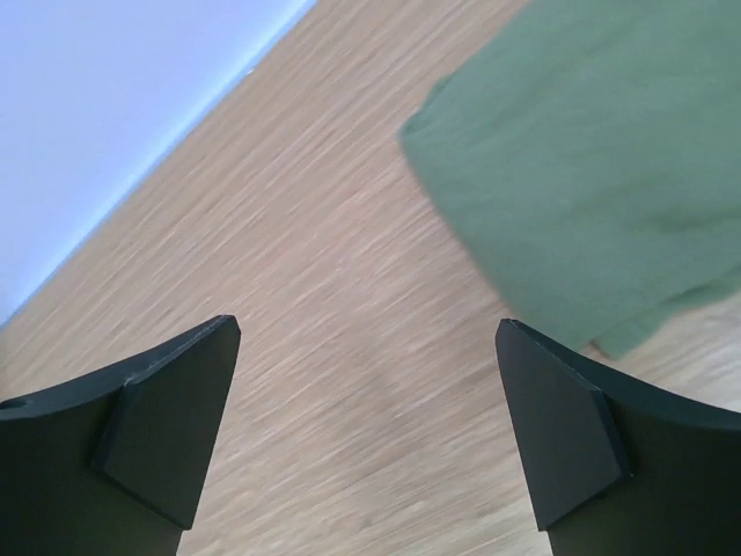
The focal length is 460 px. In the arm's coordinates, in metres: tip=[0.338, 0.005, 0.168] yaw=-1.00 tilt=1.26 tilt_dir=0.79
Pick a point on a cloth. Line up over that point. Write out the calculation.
Cloth: pixel (574, 153)
Going straight down, the gripper lands at: (508, 377)
Gap right in the image ≈ 0.058 m
Gap up in the image ≈ 0.118 m
Image right, in the arm's axes = (cos(yaw), sin(yaw)) = (cos(-1.00), sin(-1.00)) = (0.540, -0.841)
Image up, in the arm's axes = (-sin(yaw), cos(yaw)) = (0.841, 0.540)
Move = gap right * image right + gap up * image up = 0.058 * (0.540, -0.841) + 0.118 * (0.841, 0.540) = (0.131, 0.015) m
Goal = tip + move = (0.338, 0.005) + (0.131, 0.015) = (0.469, 0.020) m
Length of the move = sqrt(0.131^2 + 0.015^2) = 0.132 m
Lined up before the move (within 0.02 m)? 0.132 >= 0.02, so no
